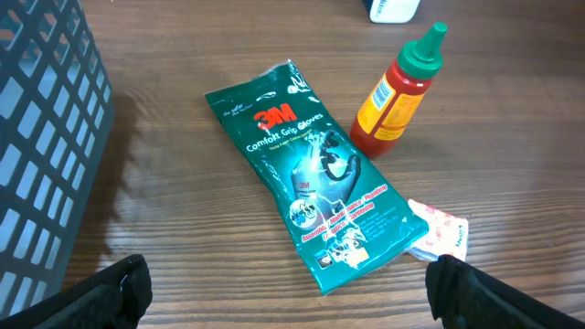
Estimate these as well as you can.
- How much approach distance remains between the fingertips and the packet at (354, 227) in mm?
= 185
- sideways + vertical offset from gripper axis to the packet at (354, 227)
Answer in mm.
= right by 65; down by 127
